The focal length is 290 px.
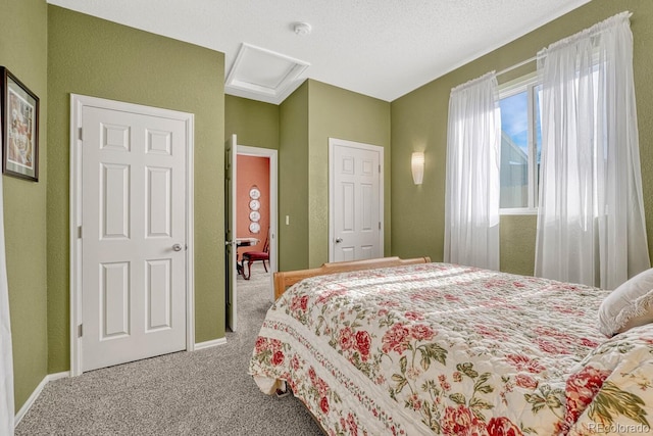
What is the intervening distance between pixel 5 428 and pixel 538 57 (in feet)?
12.8

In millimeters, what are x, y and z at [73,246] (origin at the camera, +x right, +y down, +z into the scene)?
(-1950, 221, 2242)

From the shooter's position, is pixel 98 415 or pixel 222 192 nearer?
pixel 98 415

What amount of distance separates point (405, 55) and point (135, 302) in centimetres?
343

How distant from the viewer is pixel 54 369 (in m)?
2.18

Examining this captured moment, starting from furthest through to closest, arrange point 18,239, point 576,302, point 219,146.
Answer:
point 219,146 > point 18,239 > point 576,302

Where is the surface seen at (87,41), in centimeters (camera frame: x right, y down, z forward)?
(-192, -141, 232)

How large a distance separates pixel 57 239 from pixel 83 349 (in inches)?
34.5

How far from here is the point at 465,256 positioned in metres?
2.98

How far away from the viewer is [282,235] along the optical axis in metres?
4.14

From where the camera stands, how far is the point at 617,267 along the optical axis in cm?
196

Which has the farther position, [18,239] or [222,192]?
[222,192]

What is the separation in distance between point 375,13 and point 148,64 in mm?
2000

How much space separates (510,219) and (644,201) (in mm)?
884

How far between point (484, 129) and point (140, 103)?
124 inches

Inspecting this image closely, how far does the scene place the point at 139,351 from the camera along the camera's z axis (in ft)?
8.04

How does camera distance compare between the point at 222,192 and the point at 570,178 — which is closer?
the point at 570,178

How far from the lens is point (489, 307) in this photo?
1324 mm

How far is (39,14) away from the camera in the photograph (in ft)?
6.77

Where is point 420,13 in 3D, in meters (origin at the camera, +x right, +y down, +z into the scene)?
(0.77, -1.66, 2.36)

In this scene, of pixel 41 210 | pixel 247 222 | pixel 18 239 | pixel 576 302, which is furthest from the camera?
pixel 247 222

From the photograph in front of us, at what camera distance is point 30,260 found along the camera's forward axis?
1917 mm

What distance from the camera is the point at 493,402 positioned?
2.46ft
